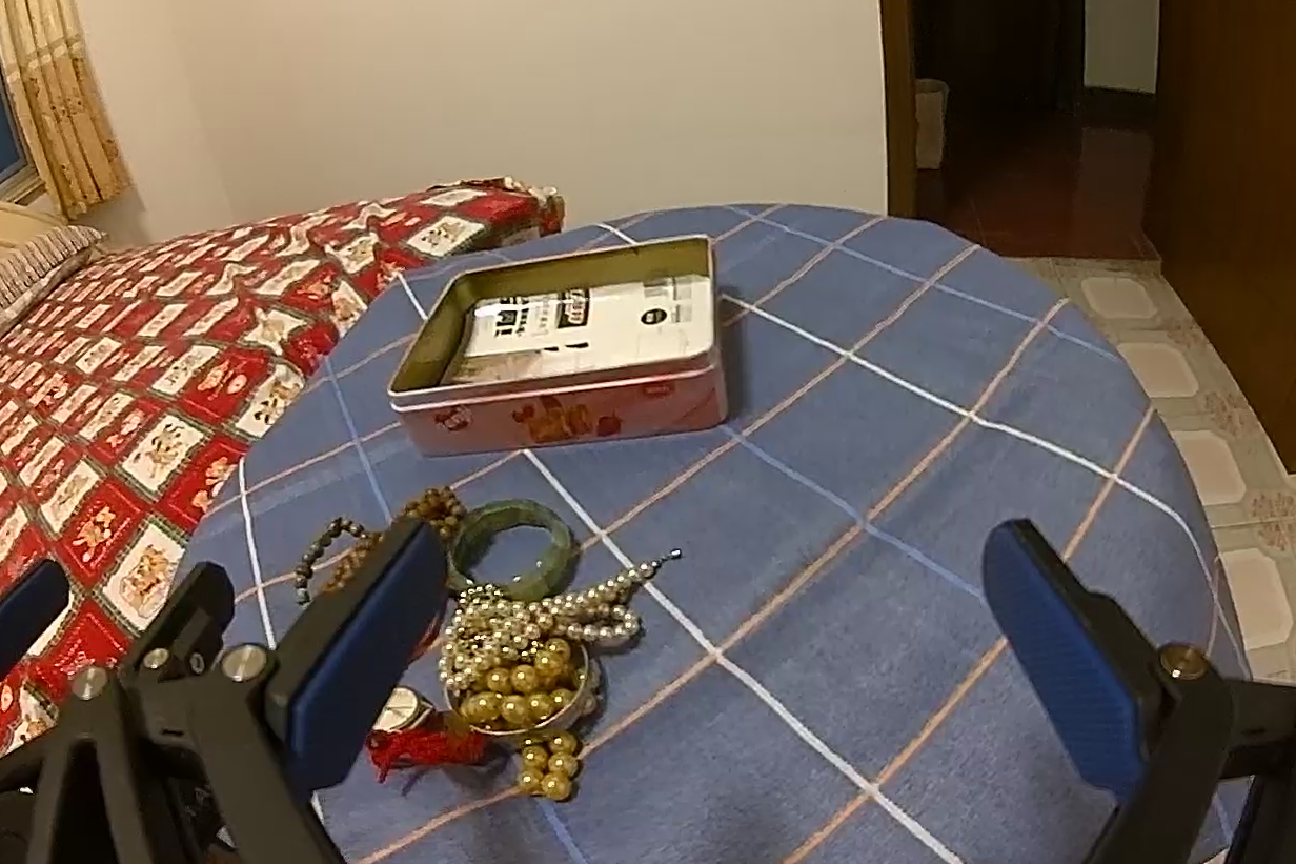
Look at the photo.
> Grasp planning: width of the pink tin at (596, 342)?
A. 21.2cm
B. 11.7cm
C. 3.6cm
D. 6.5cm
A. 21.2cm
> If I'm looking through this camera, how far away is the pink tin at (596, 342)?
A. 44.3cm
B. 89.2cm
A. 44.3cm
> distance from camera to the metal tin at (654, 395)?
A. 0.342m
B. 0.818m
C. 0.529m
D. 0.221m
A. 0.342m
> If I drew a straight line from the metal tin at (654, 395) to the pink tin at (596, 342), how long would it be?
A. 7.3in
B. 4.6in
B. 4.6in
